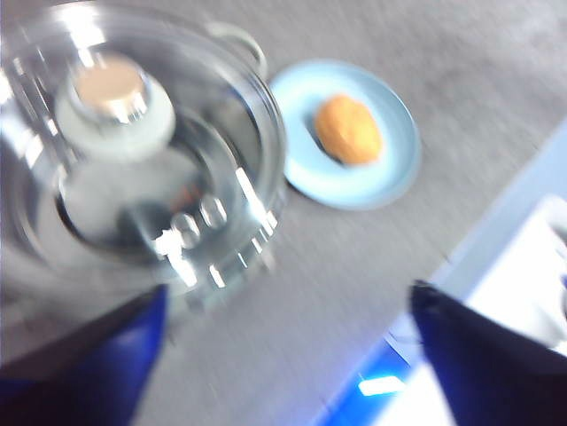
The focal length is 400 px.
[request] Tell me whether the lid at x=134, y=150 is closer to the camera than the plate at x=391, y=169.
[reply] Yes
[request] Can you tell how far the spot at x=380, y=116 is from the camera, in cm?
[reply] 52.7 centimeters
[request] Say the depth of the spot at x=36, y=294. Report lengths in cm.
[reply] 25.5 centimeters
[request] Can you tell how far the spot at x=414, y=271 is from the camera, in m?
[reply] 0.461 meters
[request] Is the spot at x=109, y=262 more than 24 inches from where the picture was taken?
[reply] No
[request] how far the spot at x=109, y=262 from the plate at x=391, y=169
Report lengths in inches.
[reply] 13.2 inches
